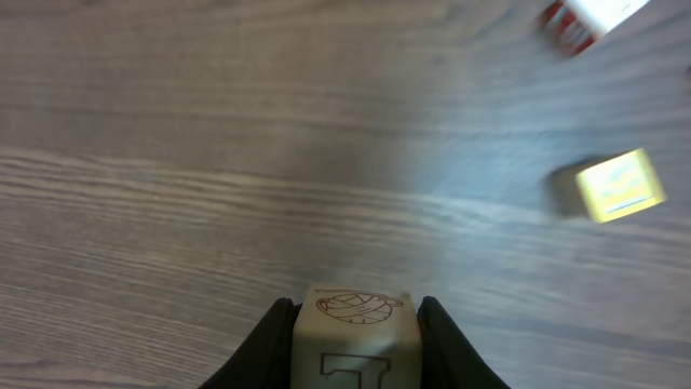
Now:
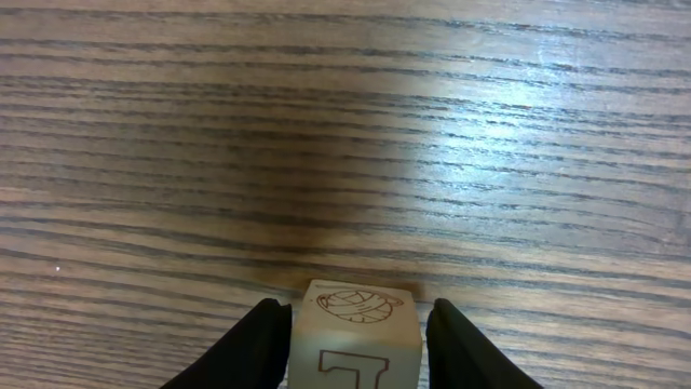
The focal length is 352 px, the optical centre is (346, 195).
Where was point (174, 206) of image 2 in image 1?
[212, 168]
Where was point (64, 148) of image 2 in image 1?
[166, 141]
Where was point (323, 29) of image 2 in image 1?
[280, 93]
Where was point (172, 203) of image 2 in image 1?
[211, 166]
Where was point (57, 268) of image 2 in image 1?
[155, 197]
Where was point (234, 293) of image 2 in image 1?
[235, 209]
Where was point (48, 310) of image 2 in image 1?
[148, 218]
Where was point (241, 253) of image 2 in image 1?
[240, 190]
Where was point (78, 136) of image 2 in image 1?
[173, 136]
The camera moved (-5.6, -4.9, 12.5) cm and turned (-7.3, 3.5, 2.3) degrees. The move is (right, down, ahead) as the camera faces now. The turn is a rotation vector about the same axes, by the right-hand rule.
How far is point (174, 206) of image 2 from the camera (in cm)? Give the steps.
Match in image 1: (212, 168)
Lens distortion: small
Corrected for the turn = (212, 168) rotated by (7.3, -3.5, -2.3) degrees = (182, 127)
Parallax in y = 127 - 206 = -79 px
Pixels from centre = 127 - 195 = -68 px
Depth = (focal length × move down - pixels from centre × move ahead) / parallax = (352 × (-4.9) - (-68) × 12.5) / (-79) = (-1724.8 - (-850)) / (-79) = -874.8 / (-79) = 11.1 cm
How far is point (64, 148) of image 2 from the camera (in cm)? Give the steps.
Match in image 1: (166, 141)
Lens distortion: small
Corrected for the turn = (166, 141) rotated by (7.3, -3.5, -2.3) degrees = (129, 99)
Parallax in x = 129 - 64 = 65 px
Pixels from centre = 129 - 346 = -217 px
Depth = (focal length × move right - pixels from centre × move ahead) / parallax = (352 × (-5.6) - (-217) × 12.5) / 65 = (-1971.2 - (-2712.5)) / 65 = 741.3 / 65 = 11.4 cm
